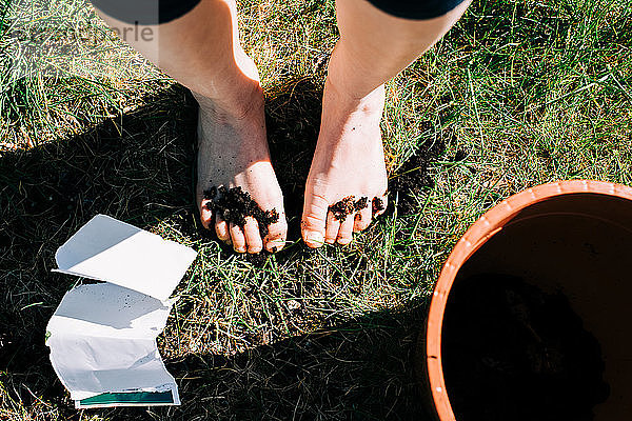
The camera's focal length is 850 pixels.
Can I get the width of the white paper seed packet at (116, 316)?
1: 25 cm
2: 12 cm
2

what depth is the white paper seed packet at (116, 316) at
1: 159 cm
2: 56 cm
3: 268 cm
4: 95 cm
4

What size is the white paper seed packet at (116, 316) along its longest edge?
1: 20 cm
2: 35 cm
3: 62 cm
1

